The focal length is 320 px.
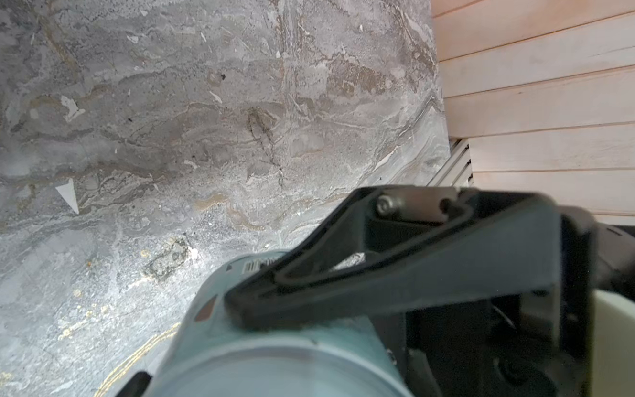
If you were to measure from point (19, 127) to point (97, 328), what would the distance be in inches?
4.85

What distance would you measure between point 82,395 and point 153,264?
0.09 meters

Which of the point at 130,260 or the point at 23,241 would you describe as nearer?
the point at 23,241

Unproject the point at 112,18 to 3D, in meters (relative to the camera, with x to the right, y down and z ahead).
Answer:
(-0.132, -0.107, 0.191)

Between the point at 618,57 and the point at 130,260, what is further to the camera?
the point at 618,57

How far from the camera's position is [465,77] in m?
0.62

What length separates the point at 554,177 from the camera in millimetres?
622

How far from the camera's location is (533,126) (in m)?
0.60

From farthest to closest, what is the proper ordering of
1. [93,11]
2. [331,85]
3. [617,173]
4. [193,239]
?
[617,173], [331,85], [193,239], [93,11]

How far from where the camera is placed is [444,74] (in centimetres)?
63.6

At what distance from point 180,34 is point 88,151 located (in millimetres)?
104

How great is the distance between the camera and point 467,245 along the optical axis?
8.3 cm

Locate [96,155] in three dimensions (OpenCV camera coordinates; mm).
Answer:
(-141, -26, 187)

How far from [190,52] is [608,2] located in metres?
0.56

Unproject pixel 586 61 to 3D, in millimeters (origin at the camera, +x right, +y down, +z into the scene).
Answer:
(384, -186, 529)

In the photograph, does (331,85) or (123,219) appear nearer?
(123,219)

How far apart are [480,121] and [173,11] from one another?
57.9 cm

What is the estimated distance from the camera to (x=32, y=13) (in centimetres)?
16.0

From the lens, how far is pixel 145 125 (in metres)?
0.21

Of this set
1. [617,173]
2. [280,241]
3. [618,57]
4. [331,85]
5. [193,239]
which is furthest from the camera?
[617,173]

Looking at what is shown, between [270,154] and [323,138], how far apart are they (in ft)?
0.25

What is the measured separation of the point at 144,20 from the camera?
0.20m

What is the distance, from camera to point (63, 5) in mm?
171
